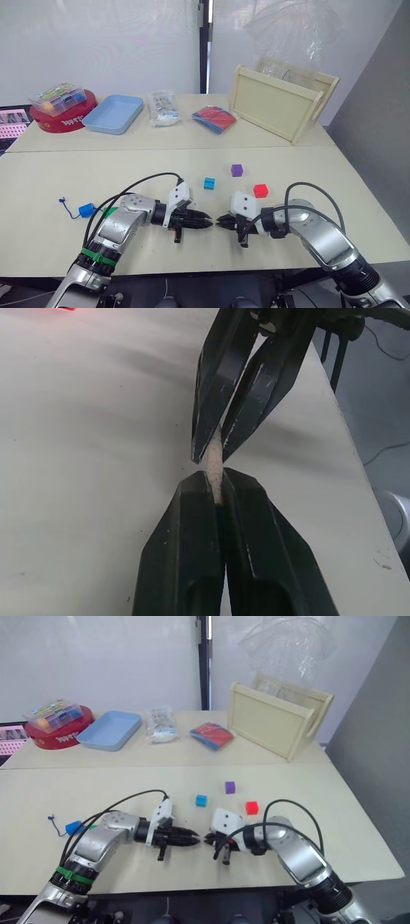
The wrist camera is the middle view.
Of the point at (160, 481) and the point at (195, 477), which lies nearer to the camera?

point at (195, 477)

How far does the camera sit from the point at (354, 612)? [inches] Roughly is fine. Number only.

5

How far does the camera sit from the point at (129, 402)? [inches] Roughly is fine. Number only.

6

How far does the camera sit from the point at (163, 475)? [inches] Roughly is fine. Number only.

5

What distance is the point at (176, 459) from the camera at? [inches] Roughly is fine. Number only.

5

